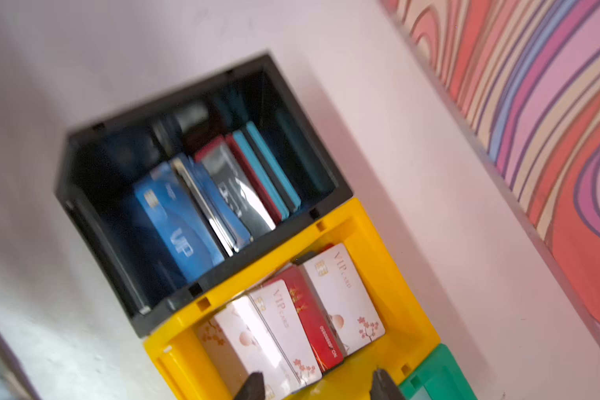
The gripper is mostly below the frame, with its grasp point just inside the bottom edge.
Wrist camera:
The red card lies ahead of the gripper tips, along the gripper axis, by 111 mm.
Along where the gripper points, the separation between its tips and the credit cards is 127 mm.
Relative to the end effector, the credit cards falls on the right.
